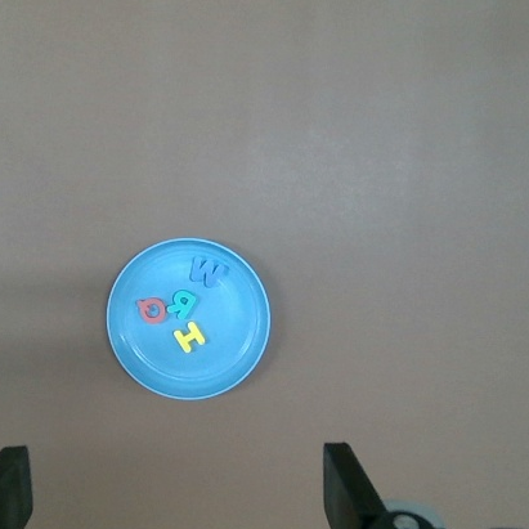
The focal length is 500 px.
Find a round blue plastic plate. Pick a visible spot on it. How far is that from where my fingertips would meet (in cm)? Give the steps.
Where the fingertips would meet: pixel (178, 451), depth ≈ 16.4 cm
Round blue plastic plate: pixel (187, 315), depth ≈ 61.9 cm
Ahead = object depth - fingertip depth = 61.9 - 16.4 = 45.5 cm
Right of the fingertips ≈ -1.9 cm
Down from the fingertips ≈ -0.3 cm
Distance = sqrt(ahead^2 + right^2 + down^2) = sqrt(45.5^2 + (-1.9)^2 + (-0.3)^2) = 45.5 cm
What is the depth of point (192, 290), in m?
0.62
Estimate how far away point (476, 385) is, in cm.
61.7
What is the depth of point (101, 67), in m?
0.60
